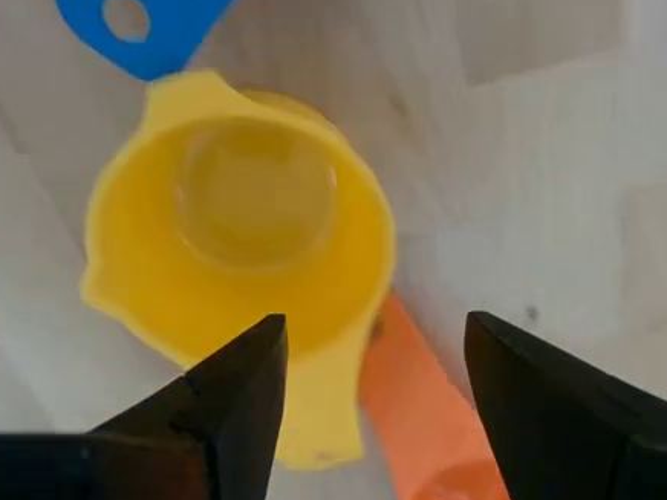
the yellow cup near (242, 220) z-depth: 16.7 centimeters.
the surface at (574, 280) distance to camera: 19.1 centimeters.
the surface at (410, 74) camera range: 15.2 centimeters.
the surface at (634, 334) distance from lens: 20.6 centimeters.
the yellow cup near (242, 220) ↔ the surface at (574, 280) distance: 12.7 centimeters.
